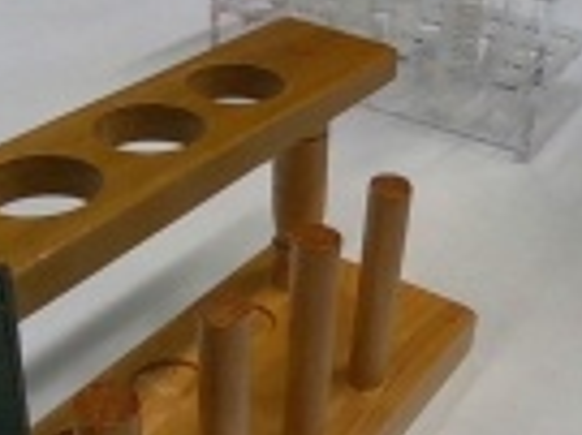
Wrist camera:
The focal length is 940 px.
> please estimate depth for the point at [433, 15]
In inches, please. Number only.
15.0
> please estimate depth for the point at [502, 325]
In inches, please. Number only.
11.1
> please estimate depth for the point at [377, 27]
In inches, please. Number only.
15.8
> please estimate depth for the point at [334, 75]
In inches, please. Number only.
8.8
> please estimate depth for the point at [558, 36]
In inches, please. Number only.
16.1
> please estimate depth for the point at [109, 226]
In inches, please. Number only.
6.5
